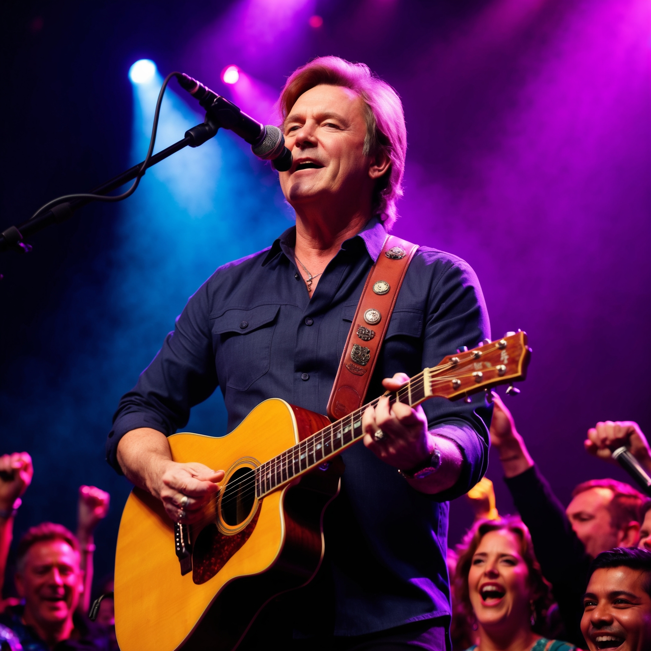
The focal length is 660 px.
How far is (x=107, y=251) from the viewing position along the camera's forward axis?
6648 mm

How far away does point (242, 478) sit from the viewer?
204cm

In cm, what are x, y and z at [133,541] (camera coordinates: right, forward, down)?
(-70, 240, 78)

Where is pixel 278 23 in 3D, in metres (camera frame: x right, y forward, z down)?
(-0.47, 6.56, -2.99)

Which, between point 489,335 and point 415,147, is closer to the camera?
point 489,335

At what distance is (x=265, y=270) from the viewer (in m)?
2.54

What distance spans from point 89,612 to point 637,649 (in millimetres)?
2316

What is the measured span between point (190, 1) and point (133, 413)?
5272mm

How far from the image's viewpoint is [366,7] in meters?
6.45

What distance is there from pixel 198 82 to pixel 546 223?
4.74 m

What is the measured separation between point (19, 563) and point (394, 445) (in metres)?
4.41

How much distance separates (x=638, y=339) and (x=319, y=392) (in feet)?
15.3

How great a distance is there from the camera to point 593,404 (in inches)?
233

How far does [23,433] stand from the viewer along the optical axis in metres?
6.62

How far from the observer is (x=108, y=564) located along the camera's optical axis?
6.99 m

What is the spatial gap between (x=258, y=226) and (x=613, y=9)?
3.80 metres

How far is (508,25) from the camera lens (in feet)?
20.3

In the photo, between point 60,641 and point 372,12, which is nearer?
point 60,641

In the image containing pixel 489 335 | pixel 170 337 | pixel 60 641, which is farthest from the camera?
pixel 60 641

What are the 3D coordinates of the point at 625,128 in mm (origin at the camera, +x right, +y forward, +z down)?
(2663, 5891, -1752)

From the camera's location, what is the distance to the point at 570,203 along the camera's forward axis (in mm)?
6062

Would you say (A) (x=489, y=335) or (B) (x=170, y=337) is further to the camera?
(B) (x=170, y=337)

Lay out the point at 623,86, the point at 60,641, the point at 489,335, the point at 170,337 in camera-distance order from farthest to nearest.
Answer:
1. the point at 623,86
2. the point at 60,641
3. the point at 170,337
4. the point at 489,335
